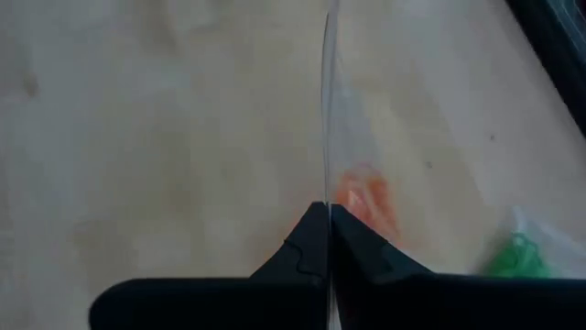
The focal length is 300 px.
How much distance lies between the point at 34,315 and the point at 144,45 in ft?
0.81

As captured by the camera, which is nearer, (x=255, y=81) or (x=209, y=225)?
(x=209, y=225)

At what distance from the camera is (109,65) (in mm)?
277

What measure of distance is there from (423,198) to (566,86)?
7.56 inches

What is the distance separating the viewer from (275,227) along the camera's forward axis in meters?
0.26

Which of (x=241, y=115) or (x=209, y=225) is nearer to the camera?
(x=209, y=225)

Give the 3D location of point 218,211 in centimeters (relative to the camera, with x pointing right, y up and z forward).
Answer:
(-6.7, -3.9, 25.6)

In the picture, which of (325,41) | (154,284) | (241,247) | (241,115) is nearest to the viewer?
(154,284)

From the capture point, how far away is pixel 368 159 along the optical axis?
10.80 inches

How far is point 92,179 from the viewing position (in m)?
0.26

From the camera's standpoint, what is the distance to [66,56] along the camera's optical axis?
0.905 ft

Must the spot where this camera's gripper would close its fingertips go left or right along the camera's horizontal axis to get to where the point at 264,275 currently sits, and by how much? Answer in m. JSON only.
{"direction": "left", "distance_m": 0.017}

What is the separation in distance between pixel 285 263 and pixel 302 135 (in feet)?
0.71

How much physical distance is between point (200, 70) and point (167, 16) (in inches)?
2.70

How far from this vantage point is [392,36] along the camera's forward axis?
30.3 cm

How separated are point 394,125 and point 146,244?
0.803ft

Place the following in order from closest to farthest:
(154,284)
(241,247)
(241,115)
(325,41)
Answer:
1. (154,284)
2. (241,247)
3. (241,115)
4. (325,41)

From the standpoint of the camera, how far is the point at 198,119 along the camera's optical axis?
272mm

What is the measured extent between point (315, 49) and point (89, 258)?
0.898 feet

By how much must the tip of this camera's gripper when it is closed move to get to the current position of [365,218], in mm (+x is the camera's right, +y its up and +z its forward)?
(51, -28, 152)

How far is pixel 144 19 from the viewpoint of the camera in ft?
0.95

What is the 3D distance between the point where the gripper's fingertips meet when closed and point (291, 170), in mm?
160

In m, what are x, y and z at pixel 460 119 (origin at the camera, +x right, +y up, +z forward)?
(0.160, 0.045, 0.289)

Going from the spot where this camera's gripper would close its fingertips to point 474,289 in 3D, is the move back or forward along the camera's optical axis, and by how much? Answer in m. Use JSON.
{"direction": "back", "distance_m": 0.074}

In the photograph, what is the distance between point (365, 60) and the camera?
296 mm

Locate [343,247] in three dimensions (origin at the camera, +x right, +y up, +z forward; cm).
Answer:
(1.2, -2.0, 7.5)

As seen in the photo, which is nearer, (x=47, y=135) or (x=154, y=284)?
(x=154, y=284)
